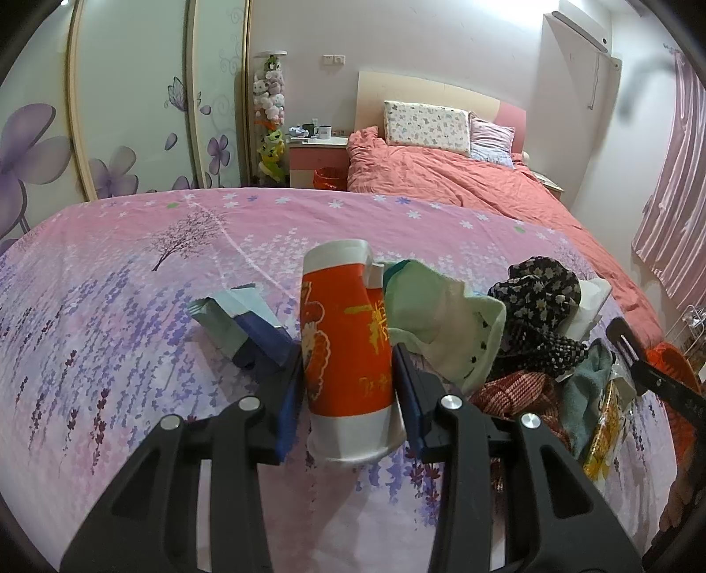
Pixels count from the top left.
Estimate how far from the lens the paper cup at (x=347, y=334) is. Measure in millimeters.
95 mm
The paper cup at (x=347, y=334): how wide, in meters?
0.035 m
